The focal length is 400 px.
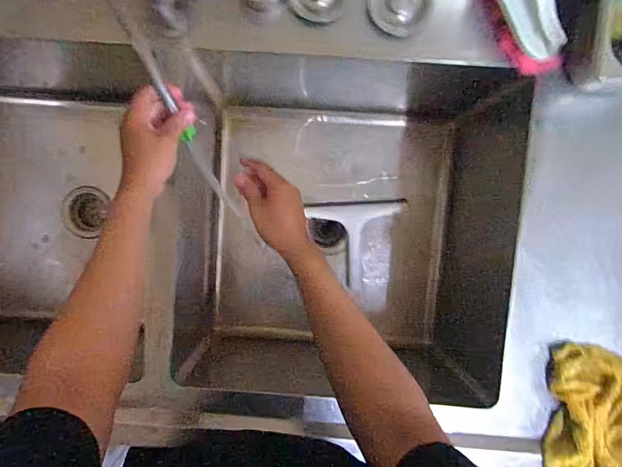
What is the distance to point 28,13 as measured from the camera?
0.79m

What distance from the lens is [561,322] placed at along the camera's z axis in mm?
635

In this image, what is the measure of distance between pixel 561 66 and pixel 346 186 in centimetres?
43.0

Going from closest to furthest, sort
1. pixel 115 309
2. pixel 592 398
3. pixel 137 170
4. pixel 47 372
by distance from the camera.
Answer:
pixel 47 372 < pixel 115 309 < pixel 137 170 < pixel 592 398

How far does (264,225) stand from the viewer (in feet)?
1.69

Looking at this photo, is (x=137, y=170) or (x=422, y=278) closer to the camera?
(x=137, y=170)

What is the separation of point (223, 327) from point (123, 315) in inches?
15.40

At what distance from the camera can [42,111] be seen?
0.89 m

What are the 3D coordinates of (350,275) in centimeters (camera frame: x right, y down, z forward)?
(8.3, 9.4, 89.7)

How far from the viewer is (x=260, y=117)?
873 millimetres

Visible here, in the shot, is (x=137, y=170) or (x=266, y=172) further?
(x=266, y=172)

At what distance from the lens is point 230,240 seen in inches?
34.96

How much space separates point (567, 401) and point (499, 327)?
0.442 ft

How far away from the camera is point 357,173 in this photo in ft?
2.90

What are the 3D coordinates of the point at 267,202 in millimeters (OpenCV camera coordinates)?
(-59, -40, 528)

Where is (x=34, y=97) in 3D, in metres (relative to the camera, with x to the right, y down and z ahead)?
(-0.617, -0.302, 0.871)

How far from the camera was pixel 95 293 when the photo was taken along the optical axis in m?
0.41

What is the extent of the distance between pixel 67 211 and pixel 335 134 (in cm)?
61.3

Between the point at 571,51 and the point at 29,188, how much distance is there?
3.432ft

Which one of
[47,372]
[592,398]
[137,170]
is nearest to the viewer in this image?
[47,372]

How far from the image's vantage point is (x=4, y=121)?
850 mm

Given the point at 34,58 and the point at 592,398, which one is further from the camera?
the point at 34,58

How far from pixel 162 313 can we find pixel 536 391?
57.7 cm
